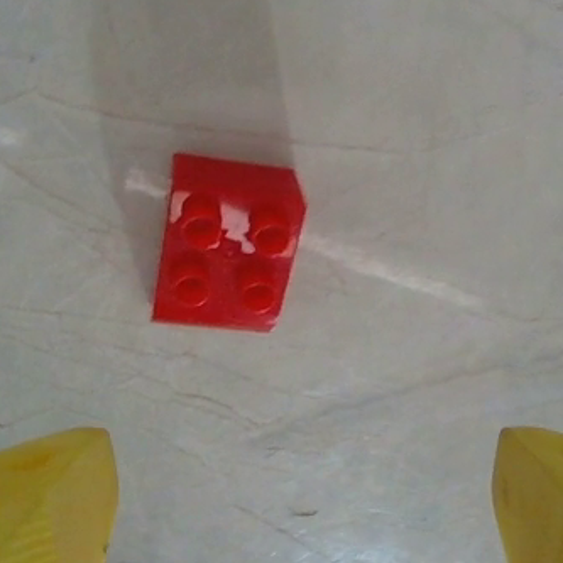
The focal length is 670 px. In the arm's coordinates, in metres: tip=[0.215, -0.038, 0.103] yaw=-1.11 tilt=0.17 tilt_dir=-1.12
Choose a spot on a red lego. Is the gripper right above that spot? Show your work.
Red lego: pixel (235, 215)
Going straight down, the gripper lands at: (252, 237)
Error right in the image ≈ -0.003 m
Error up in the image ≈ 0.005 m
Image right, in the arm's axes = (cos(yaw), sin(yaw)) = (cos(-1.11), sin(-1.11)) = (0.445, -0.896)
Image up, in the arm's axes = (-sin(yaw), cos(yaw)) = (0.896, 0.445)
Move = error right · image right + error up · image up = -0.003 · (0.445, -0.896) + 0.005 · (0.896, 0.445) = (0.003, 0.005) m
Target = tip + move = (0.215, -0.038) + (0.003, 0.005) = (0.218, -0.033) m
Length of the move = √(0.003² + 0.005²) = 0.006 m
Lined up (within 0.02 m)? 0.006 < 0.02, so yes
